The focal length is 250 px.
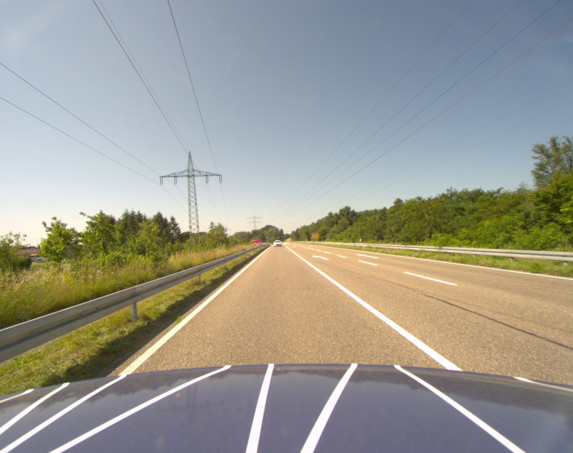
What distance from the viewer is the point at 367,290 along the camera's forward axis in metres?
7.76

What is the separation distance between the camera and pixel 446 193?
181ft

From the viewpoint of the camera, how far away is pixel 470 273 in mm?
10629

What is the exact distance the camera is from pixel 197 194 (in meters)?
60.9

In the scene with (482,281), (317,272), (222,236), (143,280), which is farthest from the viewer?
(222,236)

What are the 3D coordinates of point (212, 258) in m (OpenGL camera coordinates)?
(-6.96, -2.99, -22.13)

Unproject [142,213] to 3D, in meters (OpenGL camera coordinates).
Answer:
(-43.00, 3.93, -70.64)

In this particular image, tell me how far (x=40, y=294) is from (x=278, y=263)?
1219 cm

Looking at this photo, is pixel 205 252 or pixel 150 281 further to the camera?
pixel 205 252

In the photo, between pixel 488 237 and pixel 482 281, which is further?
pixel 488 237

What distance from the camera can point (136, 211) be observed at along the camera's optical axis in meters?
72.6

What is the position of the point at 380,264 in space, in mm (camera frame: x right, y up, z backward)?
(5505, -2263, -14827)

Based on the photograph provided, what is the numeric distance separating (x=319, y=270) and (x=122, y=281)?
28.9 ft

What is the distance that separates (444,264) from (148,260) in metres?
16.3

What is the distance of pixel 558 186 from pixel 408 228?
16.2 meters

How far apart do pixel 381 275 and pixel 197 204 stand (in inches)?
2255

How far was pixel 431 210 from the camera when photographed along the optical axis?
28.4 metres

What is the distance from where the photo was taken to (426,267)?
1262 centimetres

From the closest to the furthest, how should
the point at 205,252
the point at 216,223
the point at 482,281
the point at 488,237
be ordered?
the point at 482,281 → the point at 488,237 → the point at 205,252 → the point at 216,223

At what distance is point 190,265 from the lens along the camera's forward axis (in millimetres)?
15989

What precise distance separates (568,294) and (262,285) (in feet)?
28.0

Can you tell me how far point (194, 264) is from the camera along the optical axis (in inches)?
687
